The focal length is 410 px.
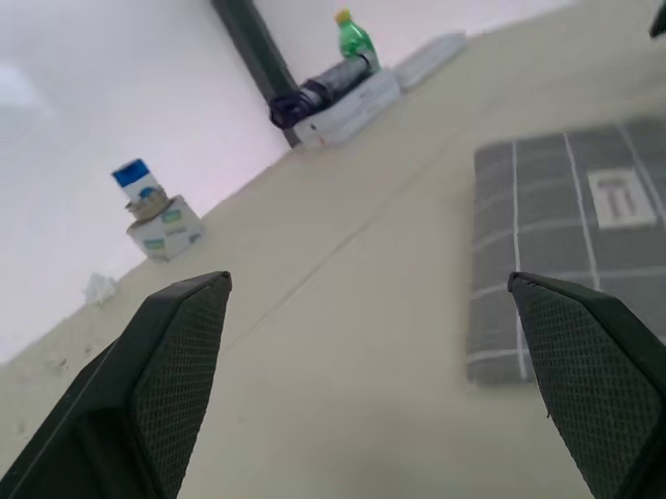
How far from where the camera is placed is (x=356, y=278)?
312mm

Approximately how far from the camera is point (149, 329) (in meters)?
0.066

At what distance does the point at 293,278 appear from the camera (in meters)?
0.359

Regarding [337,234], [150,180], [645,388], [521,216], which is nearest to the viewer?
[645,388]

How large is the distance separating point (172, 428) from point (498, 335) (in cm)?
16.2

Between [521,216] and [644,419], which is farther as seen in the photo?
[521,216]

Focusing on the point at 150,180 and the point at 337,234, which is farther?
the point at 150,180

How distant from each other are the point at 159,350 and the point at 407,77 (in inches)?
27.95

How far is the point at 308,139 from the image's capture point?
0.644 meters

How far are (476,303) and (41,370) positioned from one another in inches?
19.37

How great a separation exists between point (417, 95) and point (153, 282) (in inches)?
18.26

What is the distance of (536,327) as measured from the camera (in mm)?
91

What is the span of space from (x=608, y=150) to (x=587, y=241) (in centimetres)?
8.6

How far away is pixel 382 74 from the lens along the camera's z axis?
64.8 cm

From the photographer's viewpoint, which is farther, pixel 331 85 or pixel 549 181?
pixel 331 85

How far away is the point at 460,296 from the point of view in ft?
0.762

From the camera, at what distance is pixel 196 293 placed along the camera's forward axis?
0.259 feet

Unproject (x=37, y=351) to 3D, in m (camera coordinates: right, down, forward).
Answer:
(-0.380, 0.128, 0.523)

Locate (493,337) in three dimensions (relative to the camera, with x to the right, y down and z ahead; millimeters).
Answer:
(75, 40, 192)

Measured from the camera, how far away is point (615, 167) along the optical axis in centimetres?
23.6

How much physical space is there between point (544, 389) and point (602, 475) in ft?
0.071

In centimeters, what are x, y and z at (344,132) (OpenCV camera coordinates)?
(1.8, -17.9, 61.1)

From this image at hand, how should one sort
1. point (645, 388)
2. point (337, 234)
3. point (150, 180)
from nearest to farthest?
point (645, 388)
point (337, 234)
point (150, 180)
